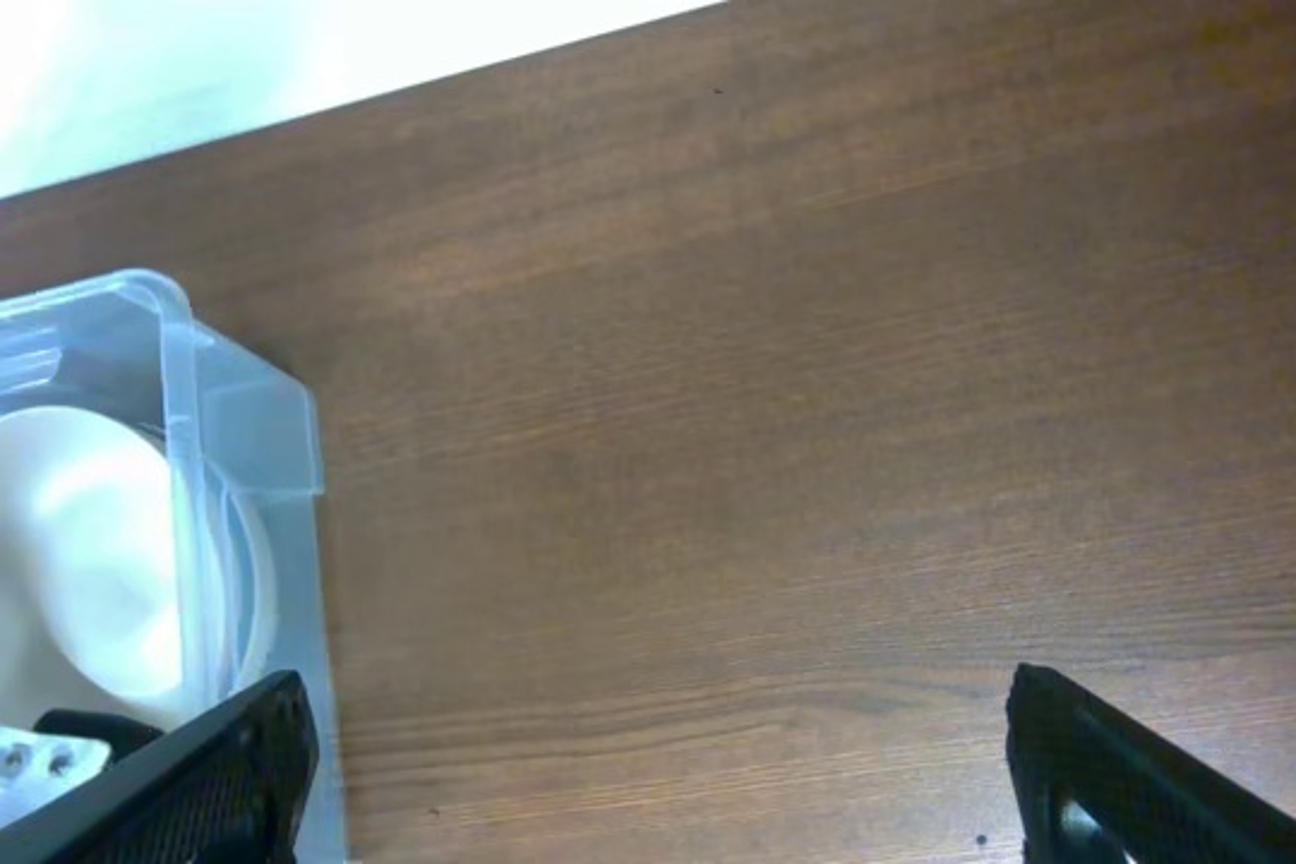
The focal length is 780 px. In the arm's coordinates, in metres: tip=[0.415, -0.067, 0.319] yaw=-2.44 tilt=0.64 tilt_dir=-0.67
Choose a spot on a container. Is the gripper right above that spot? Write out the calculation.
Container: pixel (99, 344)
Going straight down, the gripper lands at: (732, 613)
Offset right in the image ≈ -0.310 m
Offset up in the image ≈ 0.129 m
Image right, in the arm's axes = (cos(yaw), sin(yaw)) = (cos(-2.44), sin(-2.44)) = (-0.764, -0.645)
Image up, in the arm's axes = (-sin(yaw), cos(yaw)) = (0.645, -0.764)
Move = offset right * image right + offset up * image up = -0.310 * (-0.764, -0.645) + 0.129 * (0.645, -0.764) = (0.320, 0.101) m
Goal = tip + move = (0.415, -0.067) + (0.320, 0.101) = (0.735, 0.034) m
Distance to move = sqrt(0.320^2 + 0.101^2) = 0.336 m
Lined up (within 0.02 m)? 0.336 >= 0.02, so no
